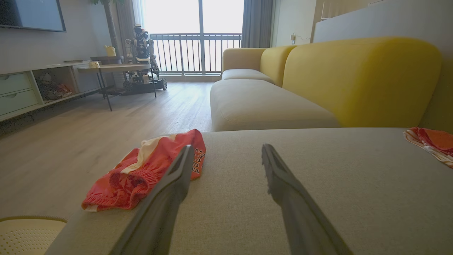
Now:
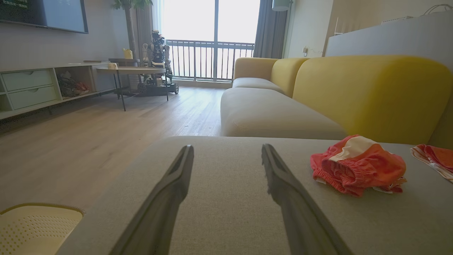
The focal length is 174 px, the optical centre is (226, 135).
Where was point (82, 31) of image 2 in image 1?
[60, 29]
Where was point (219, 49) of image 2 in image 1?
[206, 41]
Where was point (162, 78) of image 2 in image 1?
[149, 74]
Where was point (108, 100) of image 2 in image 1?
[93, 101]
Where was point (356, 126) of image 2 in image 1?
[347, 112]
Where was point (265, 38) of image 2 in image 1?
[252, 27]
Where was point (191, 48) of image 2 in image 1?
[176, 41]
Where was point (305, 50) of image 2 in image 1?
[293, 37]
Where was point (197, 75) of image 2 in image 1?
[185, 69]
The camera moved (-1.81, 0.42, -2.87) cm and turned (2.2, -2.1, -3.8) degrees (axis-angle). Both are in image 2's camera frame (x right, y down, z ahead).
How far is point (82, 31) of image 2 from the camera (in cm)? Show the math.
In image 1: (60, 29)
Lens distortion: too large to triangulate
Depth: about 223.4 cm
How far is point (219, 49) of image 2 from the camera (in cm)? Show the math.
In image 1: (206, 41)
Lens distortion: small
With the camera's turn undone = (206, 41) rotated by (-2.2, 2.1, 3.8) degrees = (219, 49)
Disparity in x = 219 - 219 = 0 px, too small to triangulate
Depth: about 398.3 cm
